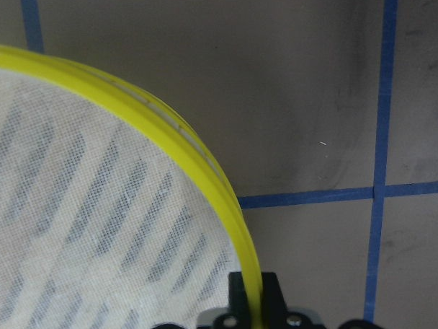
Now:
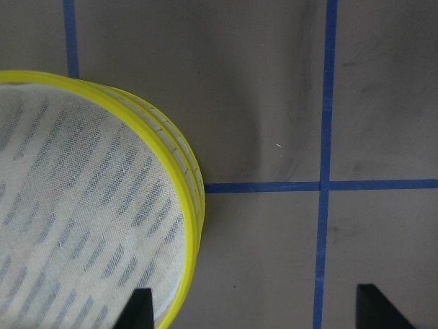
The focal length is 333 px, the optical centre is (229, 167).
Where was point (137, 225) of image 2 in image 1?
[156, 280]
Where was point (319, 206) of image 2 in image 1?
[372, 217]
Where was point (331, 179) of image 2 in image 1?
[387, 183]
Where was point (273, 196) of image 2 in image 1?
[315, 209]
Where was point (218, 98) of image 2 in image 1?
[244, 82]
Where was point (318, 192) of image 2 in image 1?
[370, 201]
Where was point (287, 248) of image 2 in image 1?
[331, 271]
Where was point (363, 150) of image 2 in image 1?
[427, 144]
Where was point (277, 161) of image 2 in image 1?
[321, 164]
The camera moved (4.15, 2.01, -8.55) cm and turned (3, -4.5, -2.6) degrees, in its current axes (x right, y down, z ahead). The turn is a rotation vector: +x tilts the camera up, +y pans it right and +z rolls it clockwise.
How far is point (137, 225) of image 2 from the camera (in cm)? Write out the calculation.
In image 1: (156, 280)
Lens distortion: small
Corrected for the turn = (156, 280) rotated by (-3, 4.5, 2.6) degrees = (176, 295)
Parallax in y = 295 - 225 = 70 px
Pixels from centre = 295 - 167 = 128 px
Depth = (focal length · move down - pixels from centre · move ahead) / parallax = (333 · 2.01 - 128 · (-8.55)) / 70 = (669.33 - (-1094.4)) / 70 = 1763.73 / 70 = 25.2 cm
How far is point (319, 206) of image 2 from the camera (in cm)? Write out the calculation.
In image 1: (372, 217)
Lens distortion: small
Corrected for the turn = (372, 217) rotated by (-3, 4.5, 2.6) degrees = (403, 245)
Parallax in x = 403 - 319 = 84 px
Pixels from centre = 403 - 229 = 174 px
Depth = (focal length · move right - pixels from centre · move ahead) / parallax = (333 · 4.15 - 174 · (-8.55)) / 84 = (1381.95 - (-1487.7)) / 84 = 2869.65 / 84 = 34.2 cm
